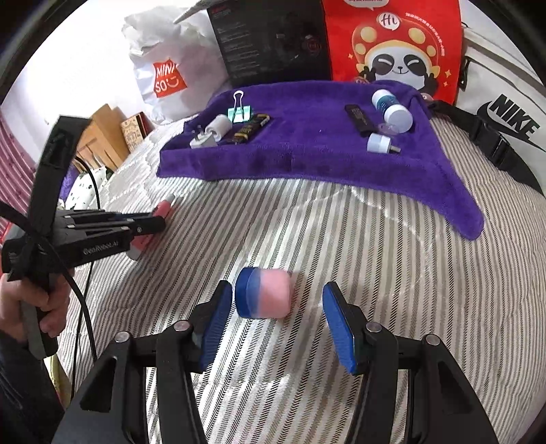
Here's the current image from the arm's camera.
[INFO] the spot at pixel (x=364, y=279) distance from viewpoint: 13.5 centimetres
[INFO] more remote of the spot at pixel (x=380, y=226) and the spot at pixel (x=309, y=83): the spot at pixel (x=309, y=83)
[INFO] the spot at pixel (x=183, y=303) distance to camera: 15.1 centimetres
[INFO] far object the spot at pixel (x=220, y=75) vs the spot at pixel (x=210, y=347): the spot at pixel (x=220, y=75)
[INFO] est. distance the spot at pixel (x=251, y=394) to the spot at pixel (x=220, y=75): 50.4 centimetres
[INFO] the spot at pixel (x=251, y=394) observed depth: 10.4 centimetres
